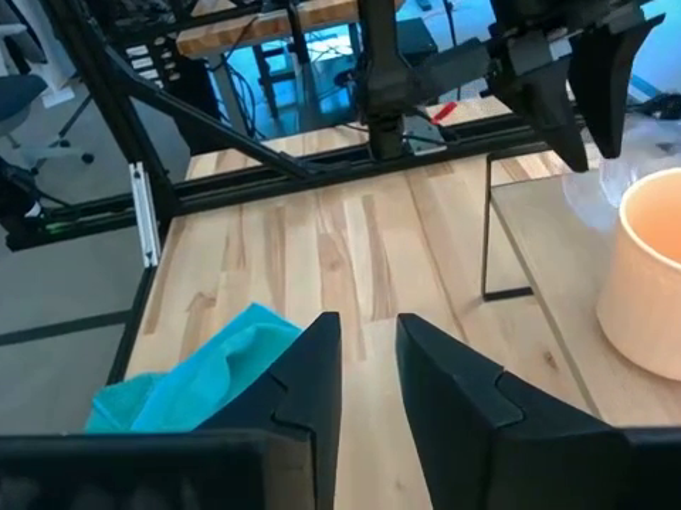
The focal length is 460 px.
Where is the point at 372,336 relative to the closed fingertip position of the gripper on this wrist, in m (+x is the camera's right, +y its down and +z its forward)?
(0.025, 0.070, 0.389)

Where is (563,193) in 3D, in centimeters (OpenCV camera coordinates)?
(18.5, -5.1, 38.3)

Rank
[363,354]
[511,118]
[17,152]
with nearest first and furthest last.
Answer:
[363,354] < [511,118] < [17,152]

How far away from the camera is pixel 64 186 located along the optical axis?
2.77 meters

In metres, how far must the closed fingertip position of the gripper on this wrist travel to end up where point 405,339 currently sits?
0.01

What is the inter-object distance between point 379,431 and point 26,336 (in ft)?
6.42

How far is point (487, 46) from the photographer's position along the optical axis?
258 millimetres

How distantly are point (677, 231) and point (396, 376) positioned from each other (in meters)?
0.28

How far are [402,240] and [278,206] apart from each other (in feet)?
0.69

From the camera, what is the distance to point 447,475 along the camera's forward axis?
0.255ft

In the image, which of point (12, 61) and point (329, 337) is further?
point (12, 61)

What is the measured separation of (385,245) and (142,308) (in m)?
0.32

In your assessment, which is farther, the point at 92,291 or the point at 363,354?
the point at 92,291

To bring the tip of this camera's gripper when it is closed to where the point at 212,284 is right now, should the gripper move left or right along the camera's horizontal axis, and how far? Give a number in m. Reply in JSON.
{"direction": "left", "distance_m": 0.178}

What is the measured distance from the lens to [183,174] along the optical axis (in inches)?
31.81

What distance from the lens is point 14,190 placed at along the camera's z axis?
69.0 centimetres

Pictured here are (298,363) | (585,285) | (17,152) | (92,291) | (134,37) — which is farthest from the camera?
(17,152)

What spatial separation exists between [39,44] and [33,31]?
17.5 centimetres

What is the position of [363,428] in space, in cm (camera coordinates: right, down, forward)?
(2.1, 15.9, 42.5)

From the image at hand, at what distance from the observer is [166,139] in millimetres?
1540

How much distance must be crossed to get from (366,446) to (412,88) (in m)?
0.30

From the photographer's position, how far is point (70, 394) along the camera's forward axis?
1591 mm

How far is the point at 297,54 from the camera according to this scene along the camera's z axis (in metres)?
1.59

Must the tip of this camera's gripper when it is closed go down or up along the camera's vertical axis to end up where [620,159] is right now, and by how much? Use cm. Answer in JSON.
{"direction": "up", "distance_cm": 8.4}

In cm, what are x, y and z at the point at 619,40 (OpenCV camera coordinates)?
(15.5, -12.0, 25.6)

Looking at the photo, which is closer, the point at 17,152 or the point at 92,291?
the point at 92,291

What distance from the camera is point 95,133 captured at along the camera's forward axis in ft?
10.71
